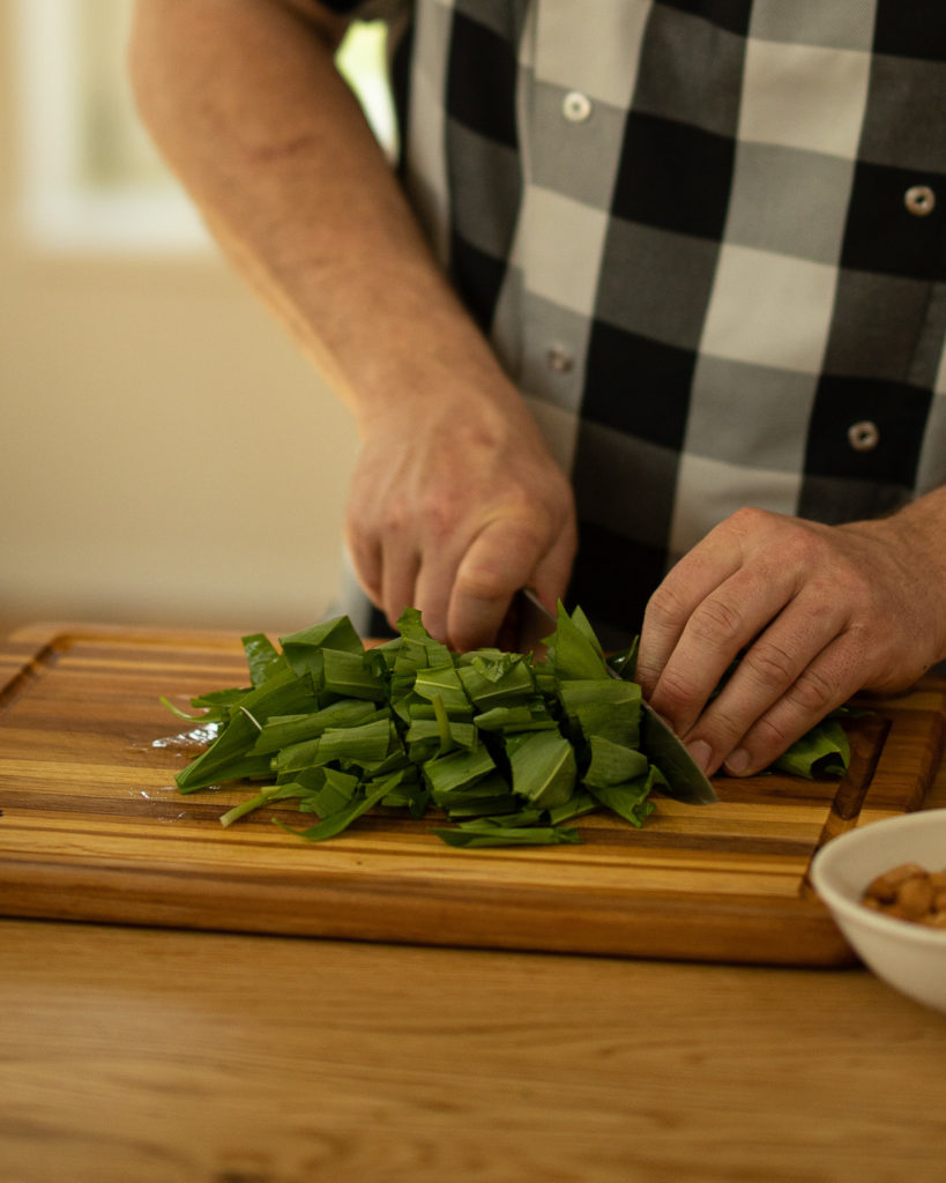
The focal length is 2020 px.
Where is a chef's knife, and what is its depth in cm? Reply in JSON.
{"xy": [652, 721], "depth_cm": 91.3}
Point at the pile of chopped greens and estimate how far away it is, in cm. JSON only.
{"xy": [438, 733], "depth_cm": 89.6}
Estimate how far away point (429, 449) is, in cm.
109.4
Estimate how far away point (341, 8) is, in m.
1.26
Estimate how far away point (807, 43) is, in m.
1.05
